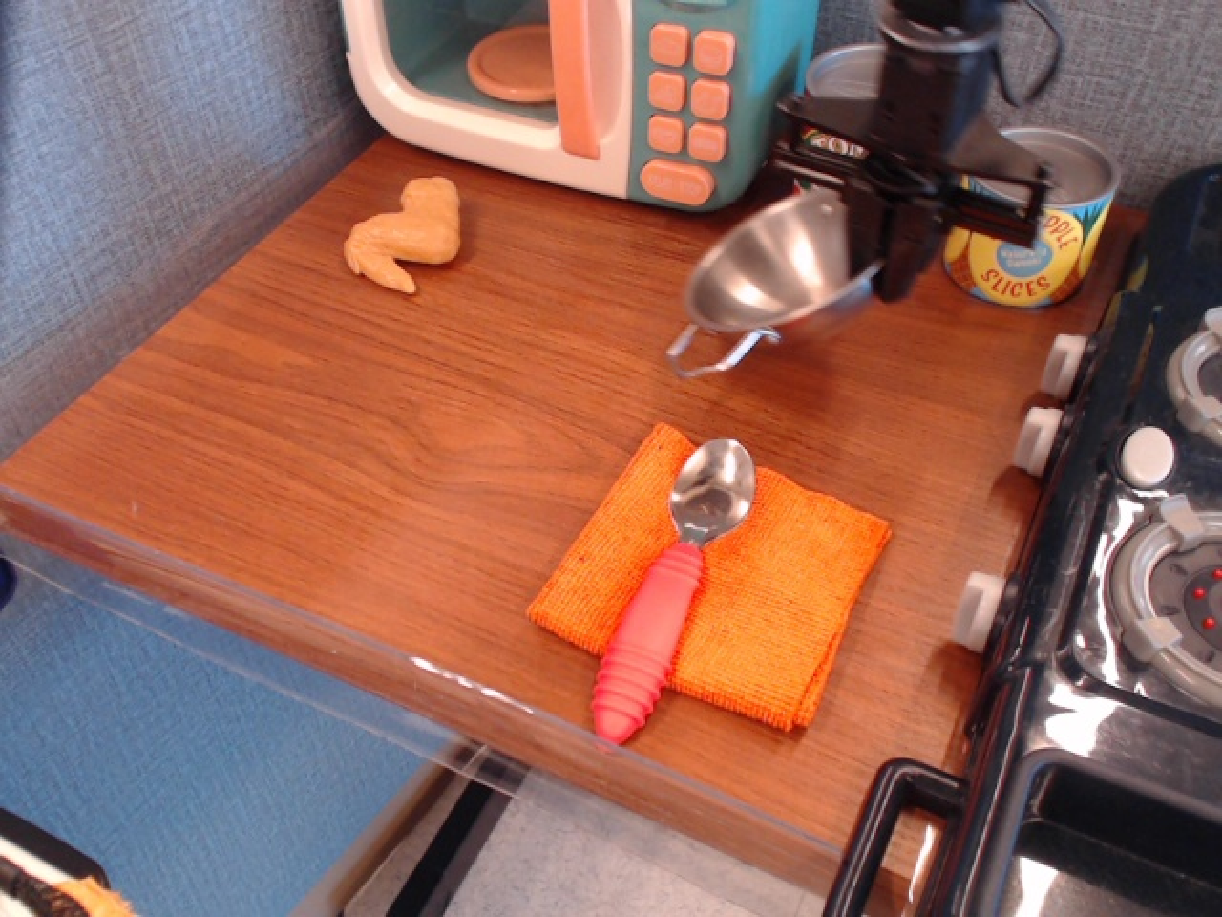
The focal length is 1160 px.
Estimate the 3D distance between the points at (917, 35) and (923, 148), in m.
0.043
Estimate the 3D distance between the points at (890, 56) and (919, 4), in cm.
2.0
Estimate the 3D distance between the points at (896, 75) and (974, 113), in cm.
4.7
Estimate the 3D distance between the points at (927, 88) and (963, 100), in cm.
1.6
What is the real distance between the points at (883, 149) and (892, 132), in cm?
0.7
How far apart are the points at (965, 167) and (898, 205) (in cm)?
3.4
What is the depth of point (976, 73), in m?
0.404
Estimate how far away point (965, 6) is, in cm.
36.9
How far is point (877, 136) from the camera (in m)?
0.416
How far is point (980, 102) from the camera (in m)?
0.428
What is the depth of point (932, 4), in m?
0.375
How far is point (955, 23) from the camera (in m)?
0.374
